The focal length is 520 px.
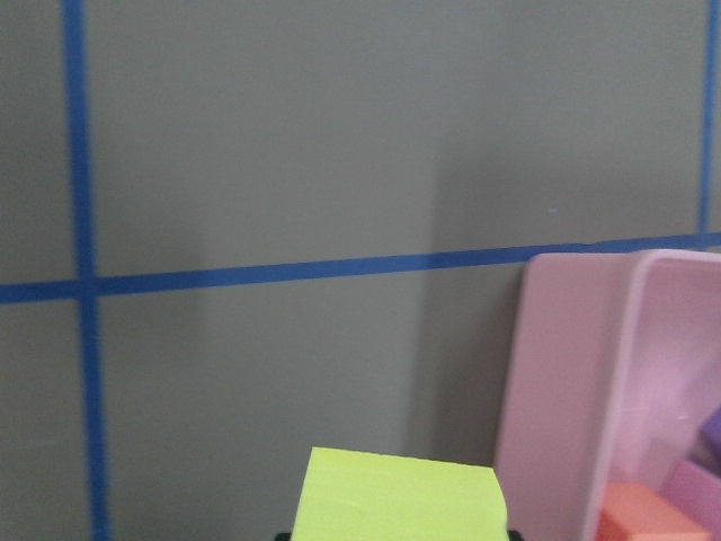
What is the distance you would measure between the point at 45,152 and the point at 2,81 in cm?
3.7

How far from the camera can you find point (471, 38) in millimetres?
303

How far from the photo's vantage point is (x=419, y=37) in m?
0.29

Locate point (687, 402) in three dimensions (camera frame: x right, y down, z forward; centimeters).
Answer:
(23.2, 9.2, 37.0)

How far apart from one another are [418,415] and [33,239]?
9.12 inches

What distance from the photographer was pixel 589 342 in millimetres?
285

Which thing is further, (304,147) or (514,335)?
(514,335)

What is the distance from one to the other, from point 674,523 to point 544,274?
0.18 meters

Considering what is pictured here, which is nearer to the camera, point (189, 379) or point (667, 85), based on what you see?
point (189, 379)

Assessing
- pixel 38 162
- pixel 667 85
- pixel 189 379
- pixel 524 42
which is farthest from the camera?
pixel 667 85

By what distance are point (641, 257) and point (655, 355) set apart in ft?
0.41

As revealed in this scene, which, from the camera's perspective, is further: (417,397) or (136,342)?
(417,397)

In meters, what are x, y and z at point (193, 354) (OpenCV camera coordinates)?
(-0.090, 0.044, 0.283)

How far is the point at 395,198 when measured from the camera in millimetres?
302

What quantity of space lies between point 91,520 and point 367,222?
220 mm

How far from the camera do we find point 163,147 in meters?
0.27

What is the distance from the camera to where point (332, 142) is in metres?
0.29

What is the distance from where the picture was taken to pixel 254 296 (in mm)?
288

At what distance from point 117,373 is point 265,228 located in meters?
0.11

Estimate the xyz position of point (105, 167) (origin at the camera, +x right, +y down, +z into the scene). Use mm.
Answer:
(-128, -53, 261)

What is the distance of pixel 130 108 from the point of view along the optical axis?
0.857 ft

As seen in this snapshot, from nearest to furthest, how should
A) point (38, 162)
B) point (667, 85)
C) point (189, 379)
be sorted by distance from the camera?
point (38, 162), point (189, 379), point (667, 85)

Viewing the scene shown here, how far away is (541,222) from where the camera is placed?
328 millimetres
